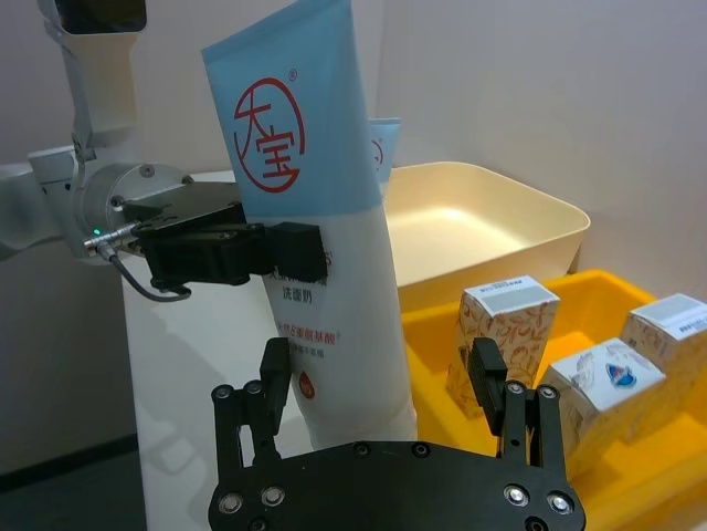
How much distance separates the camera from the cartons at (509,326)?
0.299 m
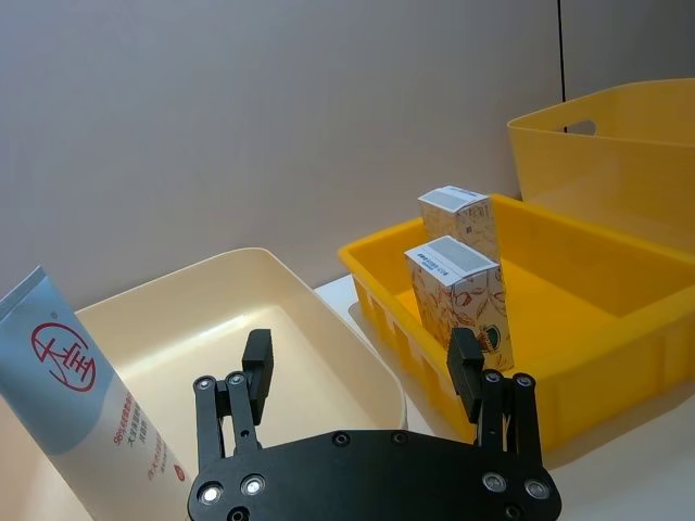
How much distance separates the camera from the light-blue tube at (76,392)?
0.194 m
